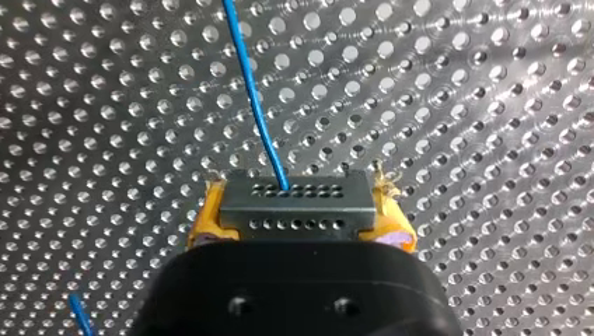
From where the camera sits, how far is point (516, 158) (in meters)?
0.27

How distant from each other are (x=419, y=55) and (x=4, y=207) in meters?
0.34

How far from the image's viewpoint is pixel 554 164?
270mm

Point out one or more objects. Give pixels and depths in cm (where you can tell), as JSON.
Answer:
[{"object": "blue cable", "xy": [255, 105]}, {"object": "dark grey connector", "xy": [294, 203], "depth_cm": 12.4}]

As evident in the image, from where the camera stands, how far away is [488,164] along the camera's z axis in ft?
0.91

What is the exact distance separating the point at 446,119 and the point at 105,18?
0.741ft

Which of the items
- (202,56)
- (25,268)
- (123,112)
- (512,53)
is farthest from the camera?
(25,268)

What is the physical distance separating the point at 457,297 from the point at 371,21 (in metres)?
0.21

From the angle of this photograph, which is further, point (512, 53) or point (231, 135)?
point (231, 135)

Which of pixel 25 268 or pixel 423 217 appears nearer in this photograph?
pixel 423 217

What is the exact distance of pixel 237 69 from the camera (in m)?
0.27

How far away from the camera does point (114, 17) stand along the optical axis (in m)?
0.27

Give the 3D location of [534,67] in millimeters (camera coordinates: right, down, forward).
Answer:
(138, -66, 249)

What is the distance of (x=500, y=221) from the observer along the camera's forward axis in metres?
0.29

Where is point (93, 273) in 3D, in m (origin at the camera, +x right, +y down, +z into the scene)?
(-0.175, 0.080, 0.360)

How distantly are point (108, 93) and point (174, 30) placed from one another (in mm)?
67

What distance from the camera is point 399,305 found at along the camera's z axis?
75mm

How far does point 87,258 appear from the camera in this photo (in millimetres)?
353
